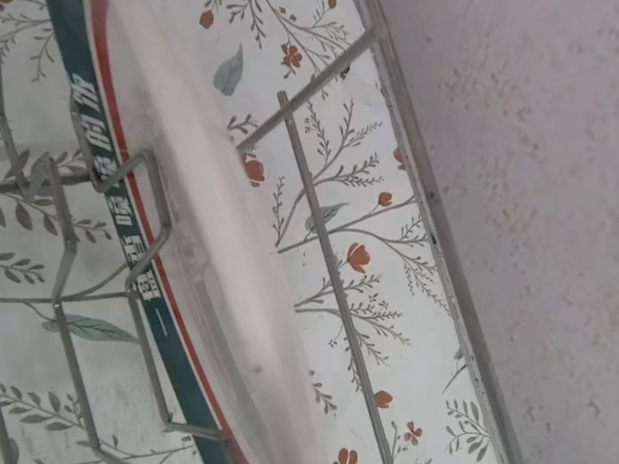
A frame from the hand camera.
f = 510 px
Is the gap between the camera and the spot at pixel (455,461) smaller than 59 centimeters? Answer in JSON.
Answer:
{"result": true}
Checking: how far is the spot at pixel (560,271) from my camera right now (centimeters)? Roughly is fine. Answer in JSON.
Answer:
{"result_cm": 31}
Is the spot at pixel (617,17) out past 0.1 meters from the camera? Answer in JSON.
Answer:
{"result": true}
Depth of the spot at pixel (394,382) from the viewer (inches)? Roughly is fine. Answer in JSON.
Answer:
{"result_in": 11}
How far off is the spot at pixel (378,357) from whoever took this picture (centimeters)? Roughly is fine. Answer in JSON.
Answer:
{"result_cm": 28}
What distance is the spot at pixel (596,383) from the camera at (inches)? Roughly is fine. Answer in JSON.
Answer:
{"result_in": 12}
